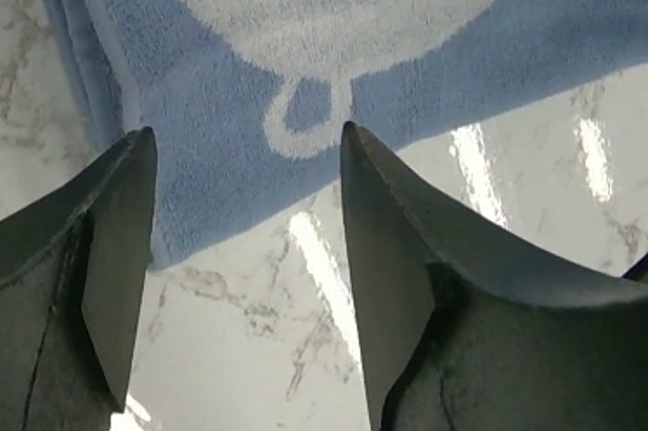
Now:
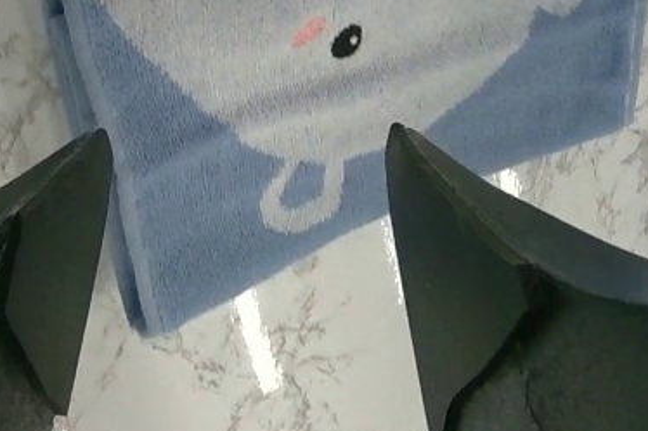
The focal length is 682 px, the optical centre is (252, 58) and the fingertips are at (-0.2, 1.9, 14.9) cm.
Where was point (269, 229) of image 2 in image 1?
[276, 153]
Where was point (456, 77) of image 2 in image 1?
out of view
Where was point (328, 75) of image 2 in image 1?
out of view
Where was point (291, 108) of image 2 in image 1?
[284, 16]
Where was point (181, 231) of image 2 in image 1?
[183, 152]
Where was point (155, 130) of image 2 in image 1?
[155, 40]
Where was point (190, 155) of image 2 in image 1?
[189, 68]
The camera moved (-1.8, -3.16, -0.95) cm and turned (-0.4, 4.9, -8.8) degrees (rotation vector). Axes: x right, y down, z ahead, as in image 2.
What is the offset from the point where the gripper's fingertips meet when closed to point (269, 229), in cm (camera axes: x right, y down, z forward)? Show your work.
In image 1: (276, 153)
Lens distortion: small
With the camera's turn undone = (276, 153) rotated by (0.4, -4.9, 8.8) degrees = (203, 146)
Parallax in y = 146 − 229 = -83 px
Pixels from centre = 146 − 58 = 88 px
Depth = (focal length × move down − pixels from centre × move ahead) / parallax = (682 × (-3.16) − 88 × (-0.95)) / (-83) = (-2155.12 − (-83.6)) / (-83) = -2071.52 / (-83) = 25.0 cm
Right of the camera = (x − centre x) × depth / focal length = (269 − 252) × 25.0 / 682 = 0.6 cm
Down from the camera = (y − centre y) × depth / focal length = (229 − 58) × 25.0 / 682 = 6.3 cm
From the fingertips = (right, down, depth) − fingertips = (0.6, 6.3, 25.0) − (-0.2, 1.9, 14.9) = (0.8, 4.4, 10.1) cm
Between the fingers? no
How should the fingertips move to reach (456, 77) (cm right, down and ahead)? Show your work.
In image 1: out of view, so can't triangulate
Depth ≈ 27.3 cm
Right of the camera = (x − centre x) × depth / focal length = (456 − 252) × 27.3 / 682 = 8.2 cm
Down from the camera = (y − centre y) × depth / focal length = (77 − 58) × 27.3 / 682 = 0.8 cm
From the fingertips = (right, down, depth) − fingertips = (8.2, 0.8, 27.3) − (-0.2, 1.9, 14.9) = (8.4, -1.1, 12.4) cm
Between the fingers? no
